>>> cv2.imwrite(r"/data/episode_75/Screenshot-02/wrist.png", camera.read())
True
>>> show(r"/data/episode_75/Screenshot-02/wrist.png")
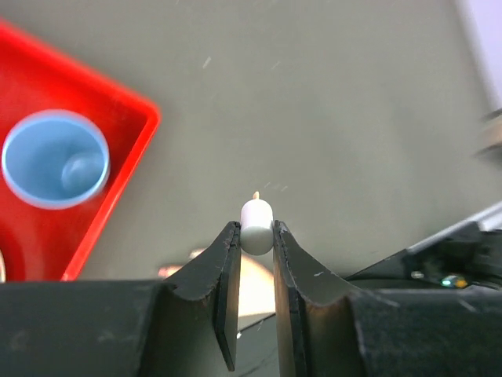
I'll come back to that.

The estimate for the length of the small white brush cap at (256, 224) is 0.028 metres.
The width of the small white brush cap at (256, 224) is 0.014 metres.
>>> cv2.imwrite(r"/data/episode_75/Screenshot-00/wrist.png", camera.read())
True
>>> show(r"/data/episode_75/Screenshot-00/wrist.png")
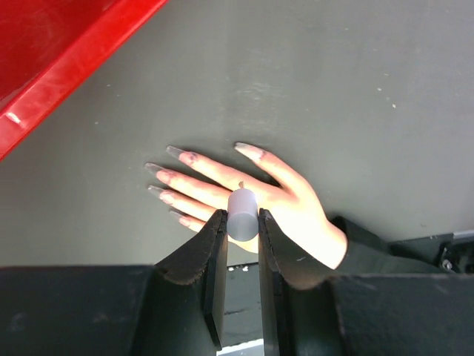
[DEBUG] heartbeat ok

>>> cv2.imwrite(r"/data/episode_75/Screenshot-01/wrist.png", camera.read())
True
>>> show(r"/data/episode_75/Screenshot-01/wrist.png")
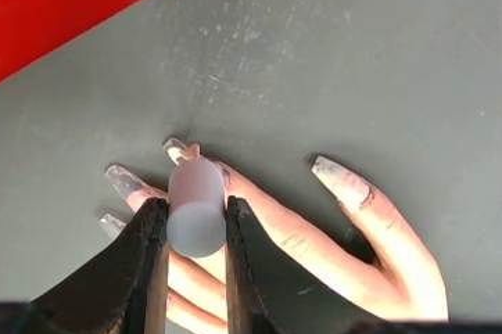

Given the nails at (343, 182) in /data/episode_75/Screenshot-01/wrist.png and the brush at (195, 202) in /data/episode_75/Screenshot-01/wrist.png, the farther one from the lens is the nails.
